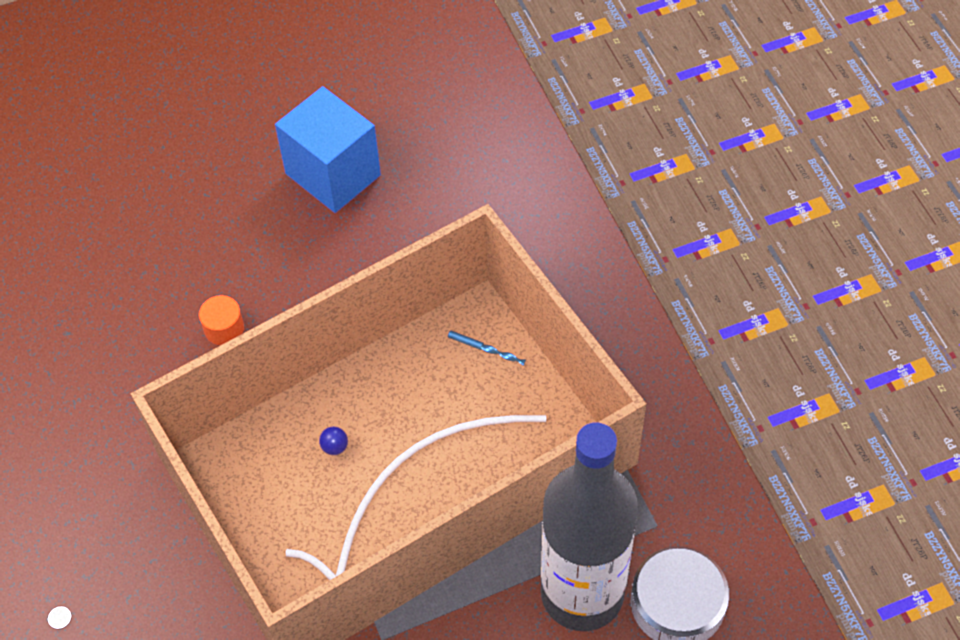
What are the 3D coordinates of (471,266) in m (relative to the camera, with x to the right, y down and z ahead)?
(-0.008, -0.053, 1.544)

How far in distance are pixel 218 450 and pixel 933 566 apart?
1.09 metres

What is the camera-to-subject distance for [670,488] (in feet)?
4.79

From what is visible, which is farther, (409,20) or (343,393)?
(409,20)

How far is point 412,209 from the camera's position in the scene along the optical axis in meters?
1.64

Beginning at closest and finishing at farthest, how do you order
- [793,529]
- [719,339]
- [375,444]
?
[375,444] → [793,529] → [719,339]

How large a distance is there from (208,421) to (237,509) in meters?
0.09

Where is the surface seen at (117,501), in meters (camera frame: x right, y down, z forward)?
(-0.343, 0.171, 1.465)

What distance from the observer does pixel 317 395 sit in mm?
1517

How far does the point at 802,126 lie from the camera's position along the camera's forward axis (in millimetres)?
2508

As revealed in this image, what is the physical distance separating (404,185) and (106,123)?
342 millimetres

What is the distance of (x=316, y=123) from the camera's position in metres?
1.59

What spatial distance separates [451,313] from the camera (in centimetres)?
156.3

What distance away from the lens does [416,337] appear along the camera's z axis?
154.9 cm

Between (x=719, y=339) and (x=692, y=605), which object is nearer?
(x=692, y=605)

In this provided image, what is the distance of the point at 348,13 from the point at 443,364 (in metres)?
0.48

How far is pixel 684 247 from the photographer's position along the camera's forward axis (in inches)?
94.12
